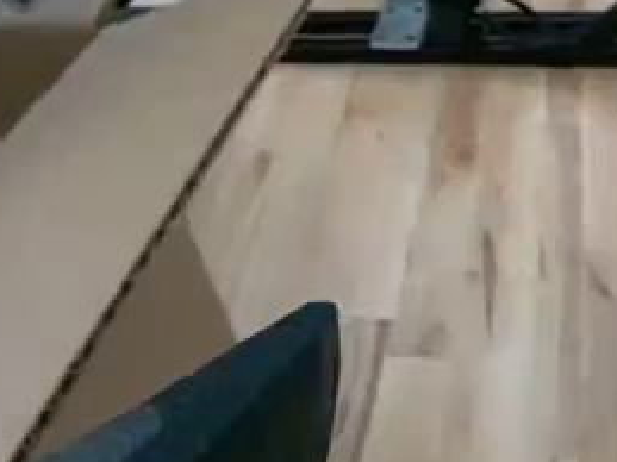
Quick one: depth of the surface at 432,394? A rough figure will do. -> Roughly 52 cm
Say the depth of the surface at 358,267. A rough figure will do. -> Roughly 61 cm
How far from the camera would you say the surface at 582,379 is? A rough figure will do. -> Roughly 50 cm
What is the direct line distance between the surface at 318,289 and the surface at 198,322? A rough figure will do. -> Roughly 14 cm
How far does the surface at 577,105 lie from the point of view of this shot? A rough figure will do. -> Roughly 70 cm
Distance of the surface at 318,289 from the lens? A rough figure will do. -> Roughly 60 cm
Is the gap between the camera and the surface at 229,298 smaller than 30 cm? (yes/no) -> No
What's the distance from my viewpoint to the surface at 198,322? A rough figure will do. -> Roughly 48 cm
